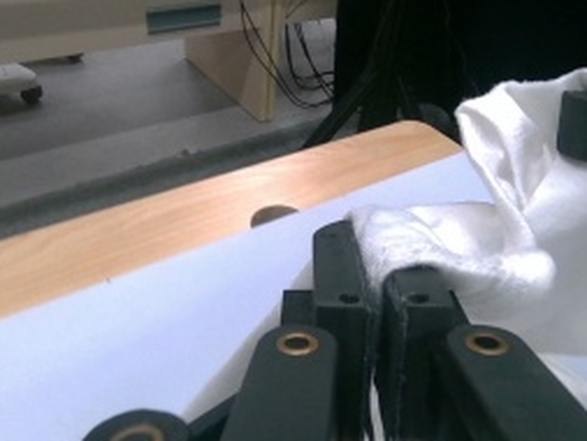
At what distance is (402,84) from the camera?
4.554ft

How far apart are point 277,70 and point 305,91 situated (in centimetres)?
24.9

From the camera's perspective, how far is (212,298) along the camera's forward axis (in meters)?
0.331

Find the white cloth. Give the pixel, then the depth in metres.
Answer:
(502, 258), 0.112 metres

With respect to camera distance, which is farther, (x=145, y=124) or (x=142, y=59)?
(x=142, y=59)

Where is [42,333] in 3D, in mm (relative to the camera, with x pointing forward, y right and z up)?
(300, -148, -67)

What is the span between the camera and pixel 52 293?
350 mm

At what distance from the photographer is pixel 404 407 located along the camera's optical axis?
0.079 metres

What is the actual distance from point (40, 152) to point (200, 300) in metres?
1.336

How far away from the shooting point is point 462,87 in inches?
44.74

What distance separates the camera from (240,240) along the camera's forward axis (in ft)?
1.232

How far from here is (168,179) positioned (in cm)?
142.6

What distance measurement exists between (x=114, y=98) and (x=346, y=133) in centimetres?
79.1

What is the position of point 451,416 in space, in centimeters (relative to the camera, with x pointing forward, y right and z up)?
(7.1, 2.3, -2.9)

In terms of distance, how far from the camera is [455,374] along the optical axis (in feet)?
0.217

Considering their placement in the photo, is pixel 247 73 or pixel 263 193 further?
pixel 247 73

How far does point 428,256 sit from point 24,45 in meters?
1.334

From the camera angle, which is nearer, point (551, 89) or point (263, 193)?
point (551, 89)
